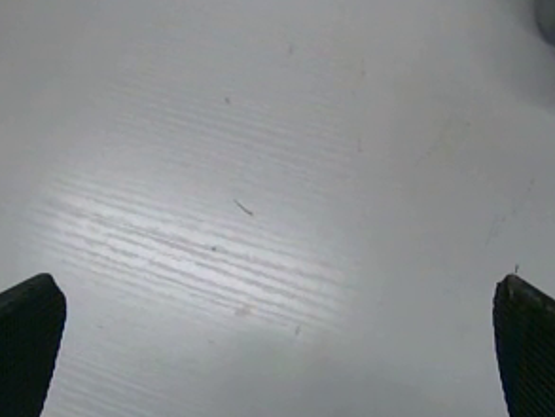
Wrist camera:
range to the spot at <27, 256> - 373mm
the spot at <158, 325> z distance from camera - 369mm
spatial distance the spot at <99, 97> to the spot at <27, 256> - 88mm
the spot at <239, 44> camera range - 394mm
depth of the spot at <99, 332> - 368mm
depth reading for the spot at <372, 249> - 378mm
